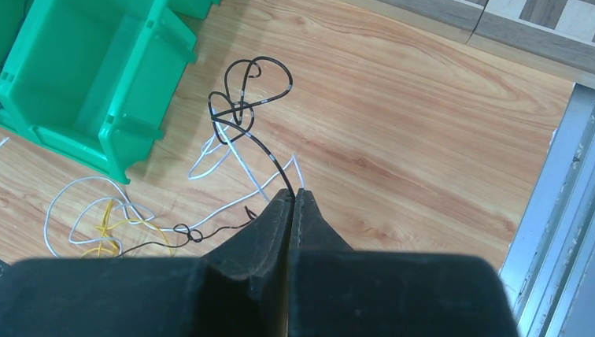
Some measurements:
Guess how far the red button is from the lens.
Not in this picture
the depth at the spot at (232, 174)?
34.4 cm
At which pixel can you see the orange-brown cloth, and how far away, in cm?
Orange-brown cloth not found
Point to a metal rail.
(572, 209)
